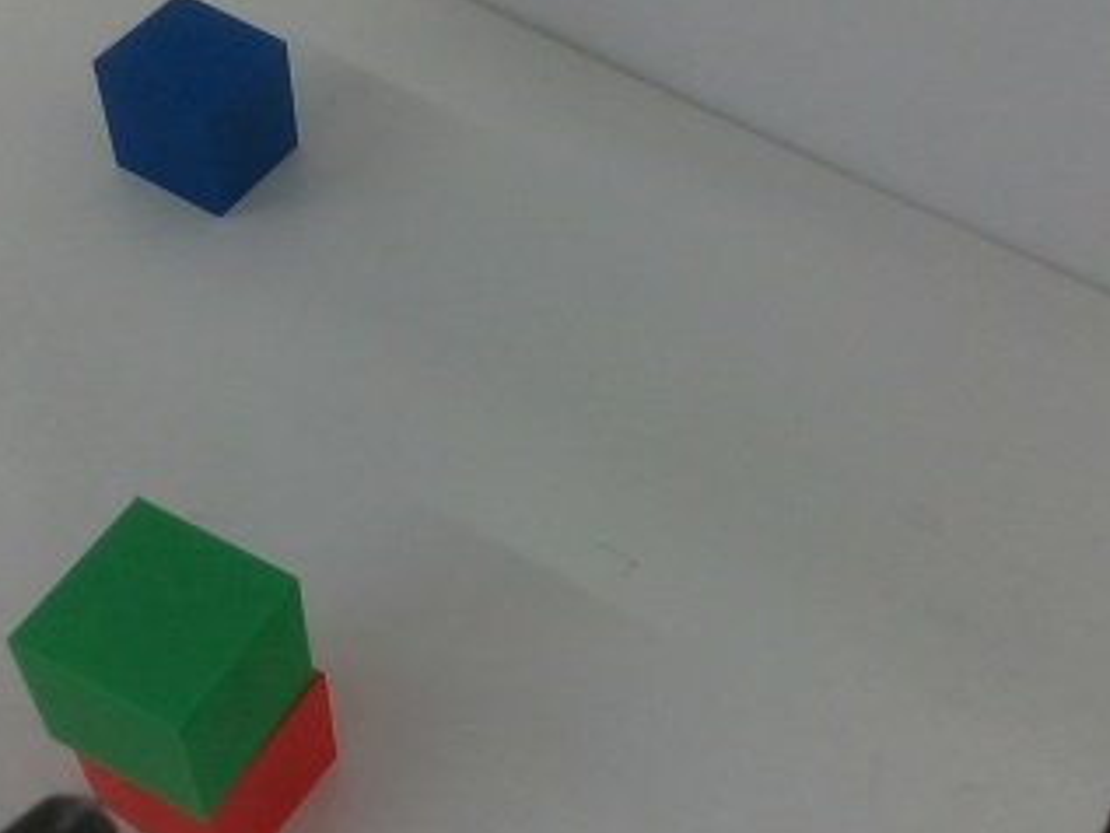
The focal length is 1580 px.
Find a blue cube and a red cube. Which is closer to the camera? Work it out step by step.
Blue cube: pixel (197, 103), depth ≈ 56.8 cm
Red cube: pixel (257, 817), depth ≈ 44.3 cm
Comparison: 44.3 < 56.8
Closer to the camera: red cube
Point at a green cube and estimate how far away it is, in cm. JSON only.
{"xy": [155, 656], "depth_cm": 38.4}
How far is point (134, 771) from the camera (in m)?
0.413
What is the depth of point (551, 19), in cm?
67.9
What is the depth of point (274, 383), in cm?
56.2
